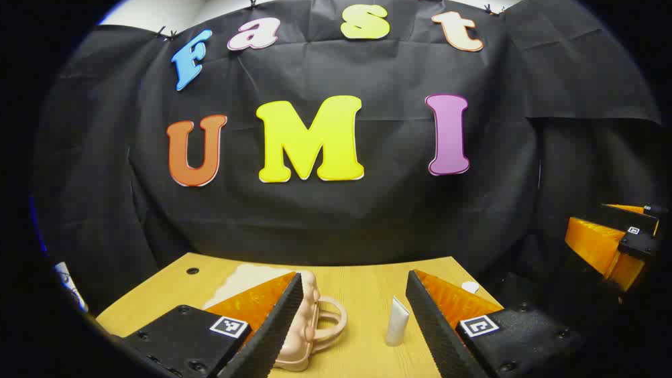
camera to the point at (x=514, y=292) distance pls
49.7 cm
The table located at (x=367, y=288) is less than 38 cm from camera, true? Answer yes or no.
no
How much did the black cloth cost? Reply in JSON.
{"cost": null, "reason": "can't tell from the photo"}
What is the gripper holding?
Nothing, it looks empty.
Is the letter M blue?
No, the letter M is yellow.
